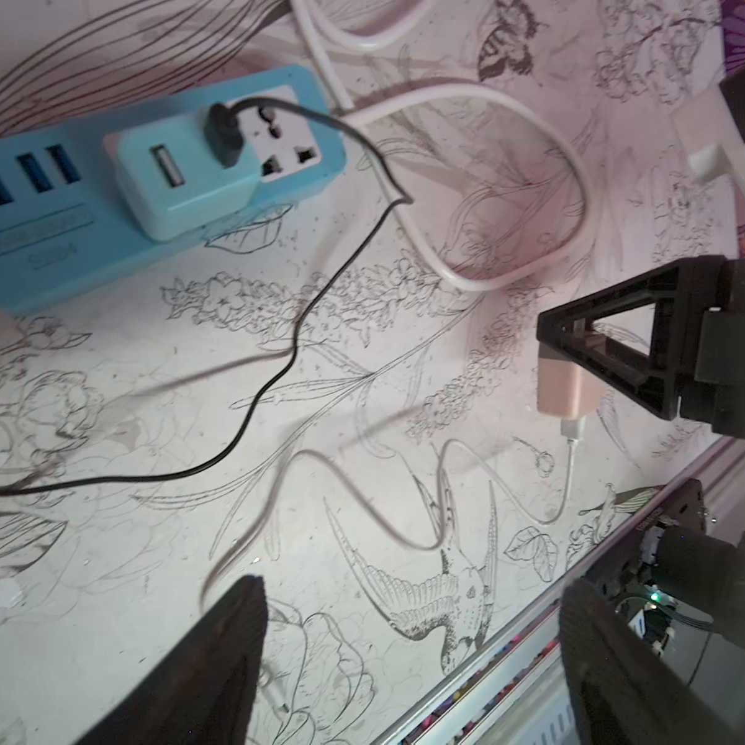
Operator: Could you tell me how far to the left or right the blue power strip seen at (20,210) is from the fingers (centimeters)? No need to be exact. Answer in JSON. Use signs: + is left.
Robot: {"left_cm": 14}
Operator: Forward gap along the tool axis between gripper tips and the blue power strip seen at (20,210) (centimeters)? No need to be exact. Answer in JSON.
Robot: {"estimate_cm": 9}
